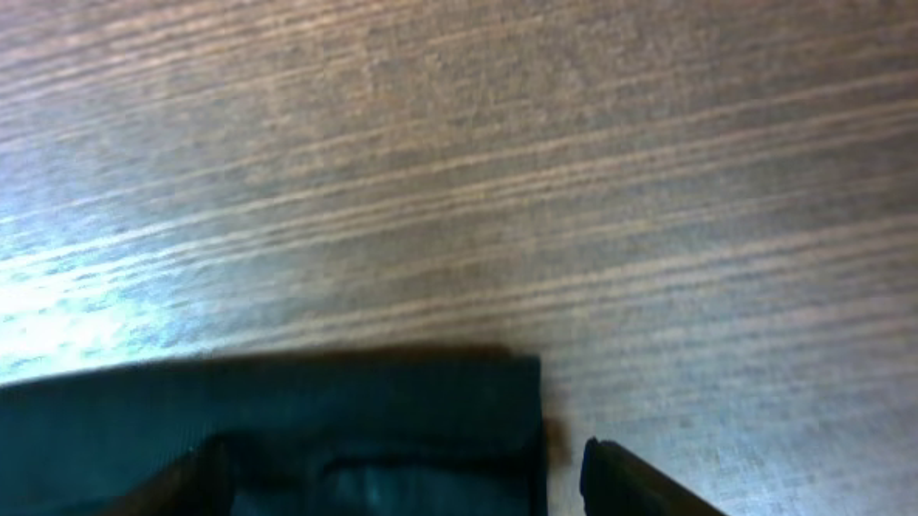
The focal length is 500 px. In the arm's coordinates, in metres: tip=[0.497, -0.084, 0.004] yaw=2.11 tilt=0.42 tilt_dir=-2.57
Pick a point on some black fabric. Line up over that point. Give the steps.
Black fabric: at (400, 473)
Going straight down, the gripper lands at: (418, 442)
Gap right in the picture ≈ -0.004 m
Gap up in the picture ≈ -0.007 m
Picture right, in the arm's axes = (cos(yaw), sin(yaw)) = (cos(2.11), sin(2.11)) = (-0.513, 0.858)
Picture up, in the arm's axes = (-sin(yaw), cos(yaw)) = (-0.858, -0.513)
Move = gap right × picture right + gap up × picture up = -0.004 × (-0.513, 0.858) + (-0.007) × (-0.858, -0.513) = (0.008, 0.000) m
New position = tip + move = (0.497, -0.084) + (0.008, 0.000) = (0.505, -0.084) m
Length of the move = √(0.008² + 0.000²) = 0.008 m
Lined up before the move (within 0.02 m)? 0.008 < 0.02, so yes
